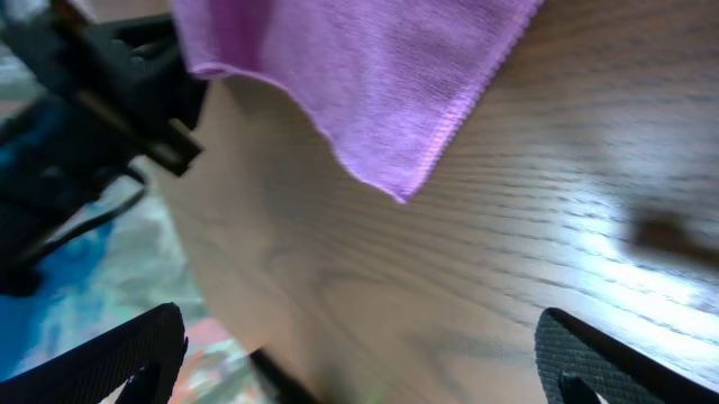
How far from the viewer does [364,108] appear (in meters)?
0.158

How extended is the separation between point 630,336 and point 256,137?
9.29 inches

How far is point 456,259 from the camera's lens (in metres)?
0.152

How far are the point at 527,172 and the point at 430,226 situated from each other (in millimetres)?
51

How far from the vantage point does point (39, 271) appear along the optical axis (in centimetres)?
21.7

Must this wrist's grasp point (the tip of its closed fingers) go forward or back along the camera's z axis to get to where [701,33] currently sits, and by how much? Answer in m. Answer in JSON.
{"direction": "back", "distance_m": 0.019}

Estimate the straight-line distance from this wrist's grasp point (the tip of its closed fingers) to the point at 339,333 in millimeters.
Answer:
187

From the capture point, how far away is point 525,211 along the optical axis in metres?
0.120

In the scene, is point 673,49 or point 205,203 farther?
point 205,203

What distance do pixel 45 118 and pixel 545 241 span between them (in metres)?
0.234

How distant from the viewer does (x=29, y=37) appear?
0.573 ft

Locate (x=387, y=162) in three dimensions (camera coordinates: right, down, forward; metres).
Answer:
(0.013, -0.017, 0.160)

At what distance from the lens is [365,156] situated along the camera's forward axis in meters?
0.169

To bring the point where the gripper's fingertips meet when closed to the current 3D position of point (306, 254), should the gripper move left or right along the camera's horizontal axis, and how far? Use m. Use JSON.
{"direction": "left", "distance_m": 0.037}

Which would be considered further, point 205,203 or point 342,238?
point 205,203

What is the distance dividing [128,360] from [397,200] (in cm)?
11.8

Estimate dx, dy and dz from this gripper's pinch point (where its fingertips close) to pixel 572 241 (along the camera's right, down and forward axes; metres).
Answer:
(0.067, -0.022, 0.017)

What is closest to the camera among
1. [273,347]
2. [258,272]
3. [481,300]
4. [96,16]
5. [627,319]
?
[627,319]

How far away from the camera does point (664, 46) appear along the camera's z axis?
8.1cm

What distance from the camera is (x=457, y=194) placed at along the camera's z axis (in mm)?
140

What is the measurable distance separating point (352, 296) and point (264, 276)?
0.521ft

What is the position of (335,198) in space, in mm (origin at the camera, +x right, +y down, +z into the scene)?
(-12, -1, 209)

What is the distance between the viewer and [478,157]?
0.418ft

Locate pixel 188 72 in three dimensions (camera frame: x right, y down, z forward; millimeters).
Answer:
(-97, -74, 209)

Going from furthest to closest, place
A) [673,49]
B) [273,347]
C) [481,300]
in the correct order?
[273,347] > [481,300] > [673,49]

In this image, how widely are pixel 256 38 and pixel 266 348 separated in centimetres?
39.0

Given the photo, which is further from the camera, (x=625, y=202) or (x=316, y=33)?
(x=316, y=33)
